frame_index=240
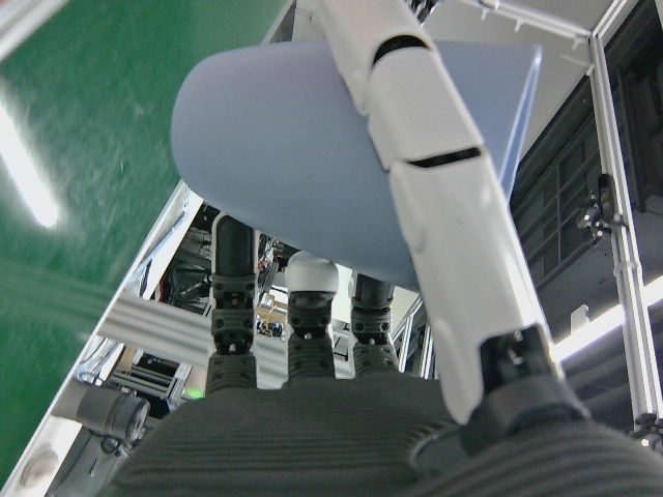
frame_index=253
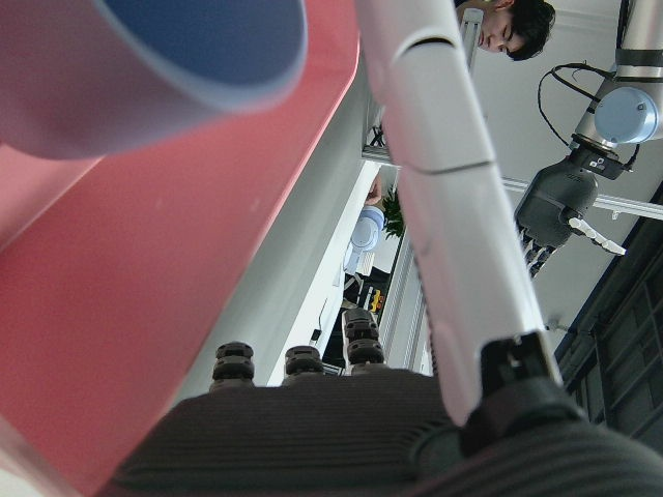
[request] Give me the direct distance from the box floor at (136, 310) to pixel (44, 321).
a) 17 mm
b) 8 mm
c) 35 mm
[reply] c) 35 mm
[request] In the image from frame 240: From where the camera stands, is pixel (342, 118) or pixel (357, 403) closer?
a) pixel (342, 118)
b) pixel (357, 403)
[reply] b) pixel (357, 403)
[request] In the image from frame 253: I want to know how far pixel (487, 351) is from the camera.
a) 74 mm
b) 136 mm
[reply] a) 74 mm
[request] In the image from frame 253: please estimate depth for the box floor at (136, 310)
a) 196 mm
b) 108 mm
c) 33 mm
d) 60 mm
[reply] a) 196 mm
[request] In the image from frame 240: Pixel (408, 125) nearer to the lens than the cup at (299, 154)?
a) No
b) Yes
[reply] b) Yes
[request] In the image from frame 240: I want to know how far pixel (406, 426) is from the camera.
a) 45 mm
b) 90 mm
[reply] b) 90 mm
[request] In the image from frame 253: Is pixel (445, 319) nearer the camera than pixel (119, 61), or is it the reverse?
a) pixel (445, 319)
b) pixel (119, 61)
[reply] a) pixel (445, 319)
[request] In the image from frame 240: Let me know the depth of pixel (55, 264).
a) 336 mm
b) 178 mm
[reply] a) 336 mm
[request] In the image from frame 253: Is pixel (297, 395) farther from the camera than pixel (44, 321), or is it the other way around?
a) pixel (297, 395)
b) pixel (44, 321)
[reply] b) pixel (44, 321)
